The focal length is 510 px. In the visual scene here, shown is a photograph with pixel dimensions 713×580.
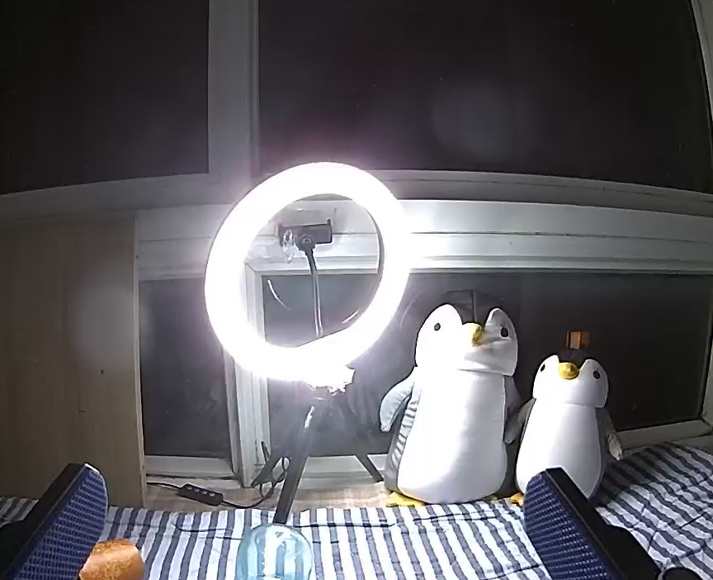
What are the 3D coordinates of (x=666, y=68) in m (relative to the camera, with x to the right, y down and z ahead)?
(0.611, -0.437, 0.792)

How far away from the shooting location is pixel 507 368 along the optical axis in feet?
2.244

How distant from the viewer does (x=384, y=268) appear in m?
0.650

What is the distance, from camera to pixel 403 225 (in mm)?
613

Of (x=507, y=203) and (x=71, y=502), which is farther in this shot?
(x=507, y=203)

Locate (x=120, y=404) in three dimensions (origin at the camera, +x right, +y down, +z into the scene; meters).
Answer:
(-0.318, 0.153, 0.627)

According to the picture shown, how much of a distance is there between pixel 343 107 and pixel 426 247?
24.7cm

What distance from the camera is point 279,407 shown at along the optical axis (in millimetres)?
767

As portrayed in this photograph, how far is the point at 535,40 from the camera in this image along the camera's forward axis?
762mm

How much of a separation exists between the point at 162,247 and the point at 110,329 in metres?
0.137

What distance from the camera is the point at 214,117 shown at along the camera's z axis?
67.8 cm

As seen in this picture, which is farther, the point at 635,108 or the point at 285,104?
the point at 635,108

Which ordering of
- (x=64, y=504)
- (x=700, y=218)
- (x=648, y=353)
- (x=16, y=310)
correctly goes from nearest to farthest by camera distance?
1. (x=64, y=504)
2. (x=16, y=310)
3. (x=700, y=218)
4. (x=648, y=353)

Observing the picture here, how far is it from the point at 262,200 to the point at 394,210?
16.4 centimetres

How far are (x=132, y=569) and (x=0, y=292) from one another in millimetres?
456

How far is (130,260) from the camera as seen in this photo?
2.113 ft

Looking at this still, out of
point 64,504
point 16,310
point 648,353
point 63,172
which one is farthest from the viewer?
point 648,353

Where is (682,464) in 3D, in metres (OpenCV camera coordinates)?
(0.493, 0.247, 0.613)

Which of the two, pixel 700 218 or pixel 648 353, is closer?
pixel 700 218

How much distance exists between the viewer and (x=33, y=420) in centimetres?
61.1

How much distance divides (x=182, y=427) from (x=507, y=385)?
0.511 metres

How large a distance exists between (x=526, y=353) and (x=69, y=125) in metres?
0.815

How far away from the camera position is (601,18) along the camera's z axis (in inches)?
30.34
